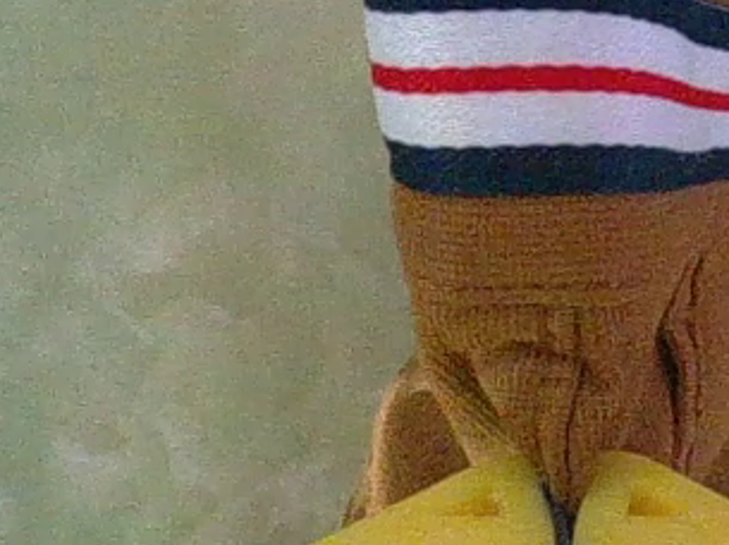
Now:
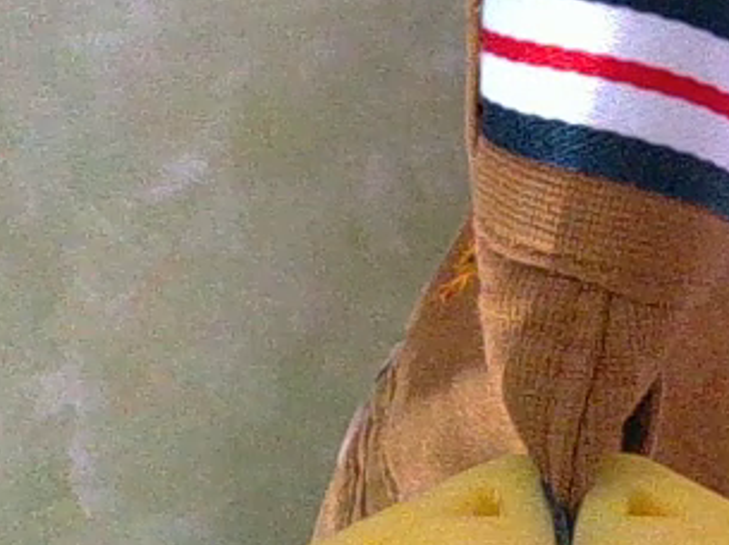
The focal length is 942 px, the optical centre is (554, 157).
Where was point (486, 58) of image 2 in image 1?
moved
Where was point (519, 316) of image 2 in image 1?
moved
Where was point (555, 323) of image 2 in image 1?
moved
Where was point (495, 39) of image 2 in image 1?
moved
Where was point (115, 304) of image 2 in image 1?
[377, 392]
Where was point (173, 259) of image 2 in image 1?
hidden
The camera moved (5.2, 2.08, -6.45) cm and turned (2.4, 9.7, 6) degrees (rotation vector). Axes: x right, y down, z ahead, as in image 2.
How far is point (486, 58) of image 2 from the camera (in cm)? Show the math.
Same point in image 1: it moved, so can't triangulate
Depth by eye ≈ 10.0 cm
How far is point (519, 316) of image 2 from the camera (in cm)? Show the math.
Same point in image 1: it moved, so can't triangulate
Depth by eye ≈ 9.3 cm
